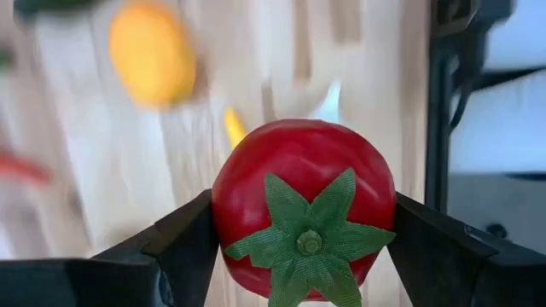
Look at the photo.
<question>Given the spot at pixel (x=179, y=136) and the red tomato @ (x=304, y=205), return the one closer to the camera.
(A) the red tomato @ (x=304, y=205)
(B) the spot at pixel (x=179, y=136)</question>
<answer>(A)</answer>
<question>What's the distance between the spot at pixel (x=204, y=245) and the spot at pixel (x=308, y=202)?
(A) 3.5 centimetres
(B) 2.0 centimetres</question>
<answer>(A)</answer>
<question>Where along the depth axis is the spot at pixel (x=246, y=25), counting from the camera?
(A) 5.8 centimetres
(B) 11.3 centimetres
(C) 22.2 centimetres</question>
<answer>(C)</answer>
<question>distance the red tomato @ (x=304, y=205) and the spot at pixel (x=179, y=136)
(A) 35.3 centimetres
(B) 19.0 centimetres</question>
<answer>(B)</answer>
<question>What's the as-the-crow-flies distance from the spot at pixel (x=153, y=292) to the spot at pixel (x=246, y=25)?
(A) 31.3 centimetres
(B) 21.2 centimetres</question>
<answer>(B)</answer>
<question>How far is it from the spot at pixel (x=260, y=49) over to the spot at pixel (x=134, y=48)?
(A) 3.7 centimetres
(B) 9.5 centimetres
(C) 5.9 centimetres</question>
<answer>(B)</answer>
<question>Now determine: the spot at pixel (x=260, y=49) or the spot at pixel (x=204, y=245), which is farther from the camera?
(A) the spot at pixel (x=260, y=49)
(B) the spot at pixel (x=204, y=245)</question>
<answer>(A)</answer>
